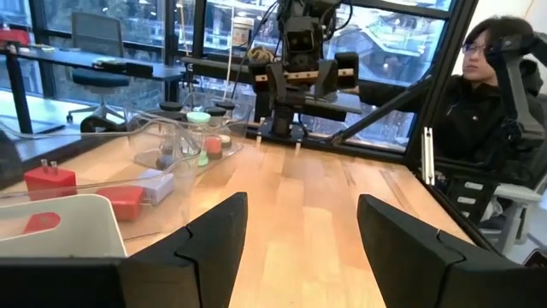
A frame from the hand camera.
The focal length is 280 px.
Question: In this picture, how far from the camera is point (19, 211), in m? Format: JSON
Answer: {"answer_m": 0.246}

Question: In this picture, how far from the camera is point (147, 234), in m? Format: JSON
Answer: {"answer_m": 0.347}

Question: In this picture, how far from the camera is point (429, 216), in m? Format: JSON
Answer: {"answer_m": 0.504}

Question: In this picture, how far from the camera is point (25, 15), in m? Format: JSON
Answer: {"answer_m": 3.138}

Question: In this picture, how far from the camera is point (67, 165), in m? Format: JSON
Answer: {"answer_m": 0.476}

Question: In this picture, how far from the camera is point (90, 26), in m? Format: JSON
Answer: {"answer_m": 2.937}

